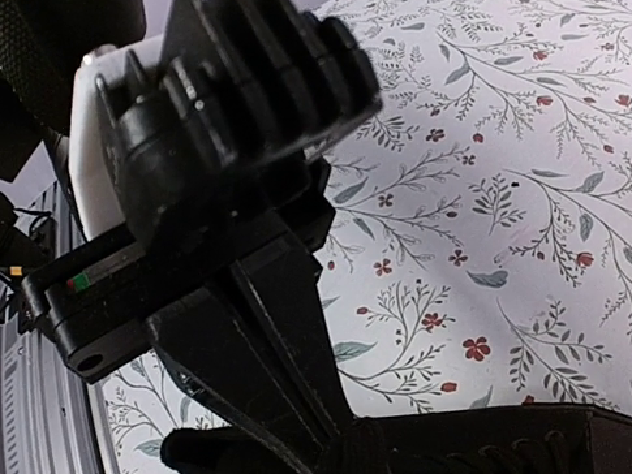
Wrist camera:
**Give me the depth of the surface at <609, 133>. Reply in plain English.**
Maybe 0.295 m.

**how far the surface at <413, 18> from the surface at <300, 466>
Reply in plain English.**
Best guess: 0.538 m.

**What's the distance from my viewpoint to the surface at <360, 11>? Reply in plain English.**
Its depth is about 0.577 m.

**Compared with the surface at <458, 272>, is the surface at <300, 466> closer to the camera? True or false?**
true

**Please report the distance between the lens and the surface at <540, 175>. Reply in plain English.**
0.303 m, roughly.

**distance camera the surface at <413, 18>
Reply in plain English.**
It's about 0.508 m away.

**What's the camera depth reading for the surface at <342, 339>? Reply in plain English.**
The camera is 0.297 m from the surface at <342, 339>.

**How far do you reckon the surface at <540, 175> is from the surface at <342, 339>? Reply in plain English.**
Around 0.191 m, point to point.

